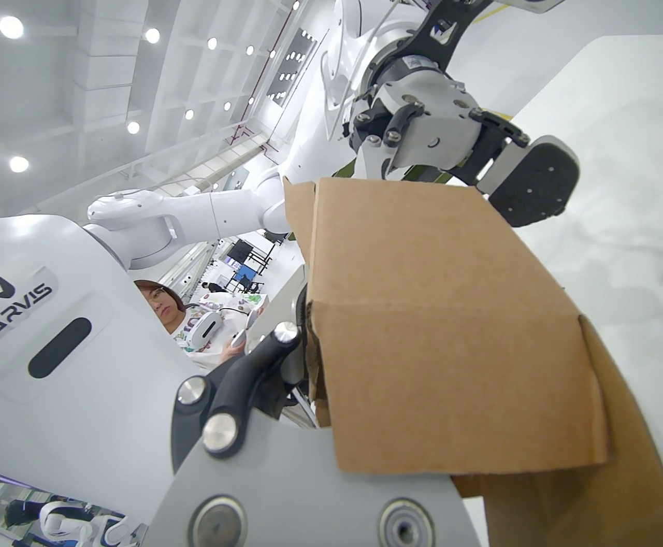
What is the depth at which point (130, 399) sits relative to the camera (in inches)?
11.37

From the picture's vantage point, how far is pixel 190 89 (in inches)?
195.02

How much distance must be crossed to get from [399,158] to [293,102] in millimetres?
7768

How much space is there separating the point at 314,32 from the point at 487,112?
786.6cm

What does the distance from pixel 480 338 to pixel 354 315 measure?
0.03m

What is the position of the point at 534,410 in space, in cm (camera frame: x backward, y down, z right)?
(-5.5, 3.6, 5.1)

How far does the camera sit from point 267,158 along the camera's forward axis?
7005 millimetres

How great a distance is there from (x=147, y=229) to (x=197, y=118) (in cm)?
672.6

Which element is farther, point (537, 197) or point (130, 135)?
point (130, 135)

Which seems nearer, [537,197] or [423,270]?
[423,270]

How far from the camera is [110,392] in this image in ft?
0.89

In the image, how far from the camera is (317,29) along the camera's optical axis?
5.72 meters

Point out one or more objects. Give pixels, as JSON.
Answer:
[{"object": "round ceiling lamps", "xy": [11, 27]}]

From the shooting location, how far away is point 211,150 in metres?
6.49

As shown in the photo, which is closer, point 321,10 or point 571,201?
point 571,201

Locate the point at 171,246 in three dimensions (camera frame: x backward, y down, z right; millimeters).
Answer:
(-472, -30, -294)

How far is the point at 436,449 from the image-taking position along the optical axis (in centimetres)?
5.2

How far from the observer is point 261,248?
19.241 feet
